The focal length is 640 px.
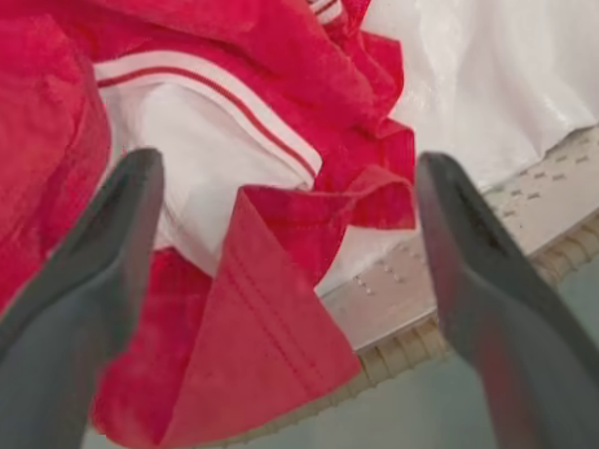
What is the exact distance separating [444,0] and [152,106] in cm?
15.2

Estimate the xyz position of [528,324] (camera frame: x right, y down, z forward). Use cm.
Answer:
(2.7, 1.1, 7.7)

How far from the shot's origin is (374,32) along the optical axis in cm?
28.8

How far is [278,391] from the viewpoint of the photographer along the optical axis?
0.572 feet

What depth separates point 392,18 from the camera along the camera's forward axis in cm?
28.7

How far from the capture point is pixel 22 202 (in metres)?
0.166

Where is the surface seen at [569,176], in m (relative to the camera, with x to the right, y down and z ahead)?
(0.102, -0.019, 0.242)

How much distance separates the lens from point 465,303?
0.088 meters

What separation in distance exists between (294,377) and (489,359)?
0.099 metres

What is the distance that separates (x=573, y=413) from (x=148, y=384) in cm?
13.2

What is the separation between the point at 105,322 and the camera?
83mm

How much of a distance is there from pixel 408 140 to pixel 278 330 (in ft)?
0.402

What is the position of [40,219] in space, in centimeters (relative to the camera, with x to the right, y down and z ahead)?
(-7.1, -0.1, 17.1)

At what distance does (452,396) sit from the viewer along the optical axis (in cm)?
36.1

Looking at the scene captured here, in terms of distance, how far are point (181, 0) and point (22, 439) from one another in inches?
6.62

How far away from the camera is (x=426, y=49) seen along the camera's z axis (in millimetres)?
286

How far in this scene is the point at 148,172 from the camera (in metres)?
0.099

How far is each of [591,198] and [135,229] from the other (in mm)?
174
